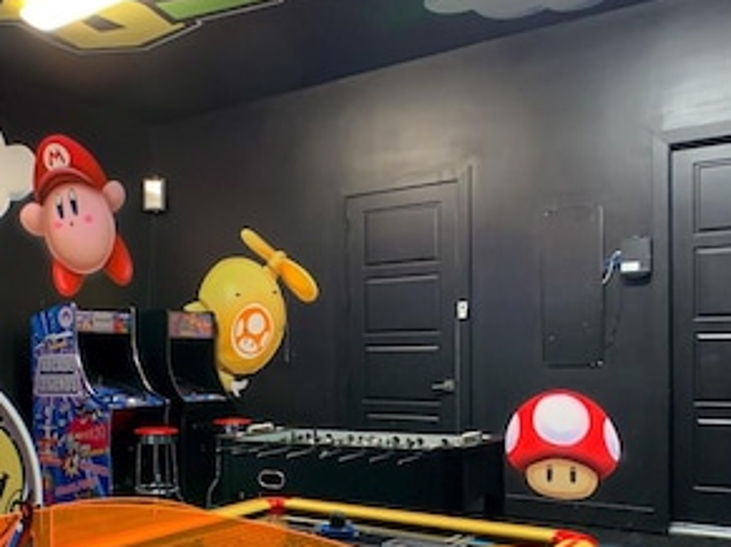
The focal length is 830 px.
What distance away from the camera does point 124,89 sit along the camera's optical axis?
619cm

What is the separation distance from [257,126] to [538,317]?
2616 millimetres

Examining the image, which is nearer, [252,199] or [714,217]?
[714,217]

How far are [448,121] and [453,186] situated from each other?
1.40ft

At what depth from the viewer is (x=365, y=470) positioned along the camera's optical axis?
136 inches

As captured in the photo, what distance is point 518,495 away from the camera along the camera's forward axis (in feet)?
16.7

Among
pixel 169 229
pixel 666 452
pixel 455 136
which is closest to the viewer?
pixel 666 452

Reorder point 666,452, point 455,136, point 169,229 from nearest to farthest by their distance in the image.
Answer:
point 666,452 < point 455,136 < point 169,229

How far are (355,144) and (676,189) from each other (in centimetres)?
210

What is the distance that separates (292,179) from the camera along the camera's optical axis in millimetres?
6208

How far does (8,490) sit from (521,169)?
379cm

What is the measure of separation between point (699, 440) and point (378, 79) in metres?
3.07

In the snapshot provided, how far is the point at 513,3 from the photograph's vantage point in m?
5.08

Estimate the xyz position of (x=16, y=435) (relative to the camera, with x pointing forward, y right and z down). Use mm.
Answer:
(2528, -1139, 523)

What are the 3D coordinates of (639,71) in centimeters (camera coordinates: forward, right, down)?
(511, 148, -109)

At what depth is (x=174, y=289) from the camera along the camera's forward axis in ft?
21.9

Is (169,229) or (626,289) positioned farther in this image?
(169,229)

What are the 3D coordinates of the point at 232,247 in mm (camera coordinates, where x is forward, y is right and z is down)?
(6416, -1048, -192)

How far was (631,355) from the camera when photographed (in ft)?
16.2

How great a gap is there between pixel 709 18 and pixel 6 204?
4434mm

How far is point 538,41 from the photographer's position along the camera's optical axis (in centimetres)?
542

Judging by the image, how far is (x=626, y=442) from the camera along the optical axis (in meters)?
4.87
